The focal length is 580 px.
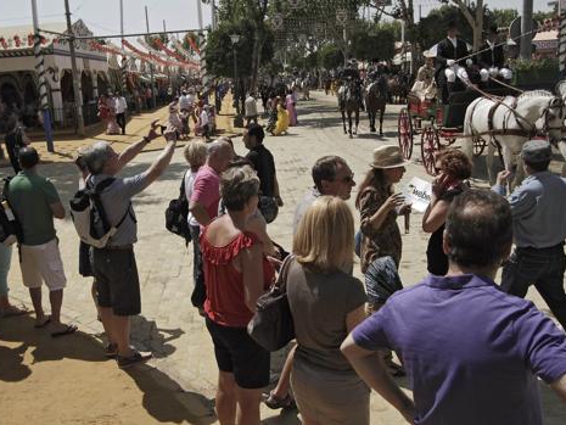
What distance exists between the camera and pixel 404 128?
1392 centimetres

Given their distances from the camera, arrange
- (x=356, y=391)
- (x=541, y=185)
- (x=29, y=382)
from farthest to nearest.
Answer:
(x=29, y=382), (x=541, y=185), (x=356, y=391)

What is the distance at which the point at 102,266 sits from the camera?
4.47 meters

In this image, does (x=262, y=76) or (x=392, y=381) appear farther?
(x=262, y=76)

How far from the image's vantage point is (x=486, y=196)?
1907 millimetres

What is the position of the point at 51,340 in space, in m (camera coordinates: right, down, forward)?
(-2.18, 1.21, 5.42)

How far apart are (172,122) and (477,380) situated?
19704 mm

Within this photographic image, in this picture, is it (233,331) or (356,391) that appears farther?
(233,331)

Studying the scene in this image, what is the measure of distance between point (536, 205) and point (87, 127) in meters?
25.8

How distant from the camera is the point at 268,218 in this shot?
505 cm

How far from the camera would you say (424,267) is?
22.6ft

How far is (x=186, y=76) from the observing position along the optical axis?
226 ft

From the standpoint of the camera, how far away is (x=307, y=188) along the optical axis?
11585mm

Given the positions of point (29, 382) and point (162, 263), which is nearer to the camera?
point (29, 382)

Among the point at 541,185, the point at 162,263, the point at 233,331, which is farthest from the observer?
the point at 162,263

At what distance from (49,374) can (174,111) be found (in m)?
16.6

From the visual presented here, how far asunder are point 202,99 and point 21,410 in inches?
800

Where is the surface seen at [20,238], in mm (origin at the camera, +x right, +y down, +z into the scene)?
(-2359, 229, 5138)

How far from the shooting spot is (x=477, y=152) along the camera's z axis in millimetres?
12854

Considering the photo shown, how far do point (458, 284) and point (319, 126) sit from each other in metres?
22.6

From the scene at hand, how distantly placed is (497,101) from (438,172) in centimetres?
601

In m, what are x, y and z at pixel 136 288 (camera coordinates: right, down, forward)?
(-1.15, 0.60, 4.55)

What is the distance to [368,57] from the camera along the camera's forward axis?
50.7m
